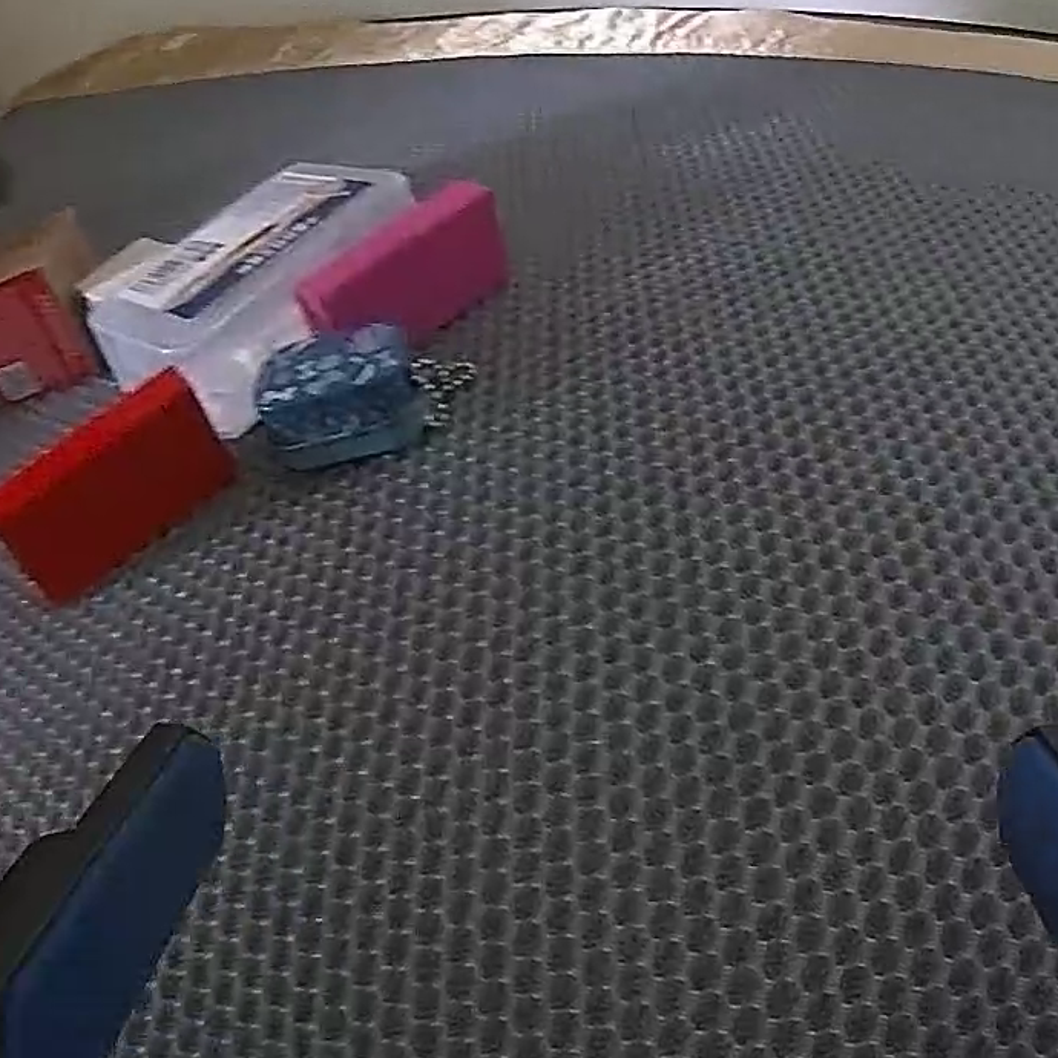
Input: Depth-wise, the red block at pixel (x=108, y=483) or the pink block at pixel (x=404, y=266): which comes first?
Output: The red block.
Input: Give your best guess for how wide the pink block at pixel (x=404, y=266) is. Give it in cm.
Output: 3.0 centimeters.
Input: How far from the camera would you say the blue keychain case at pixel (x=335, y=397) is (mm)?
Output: 182 millimeters.
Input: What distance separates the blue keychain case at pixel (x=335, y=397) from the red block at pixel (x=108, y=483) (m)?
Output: 0.052 meters.
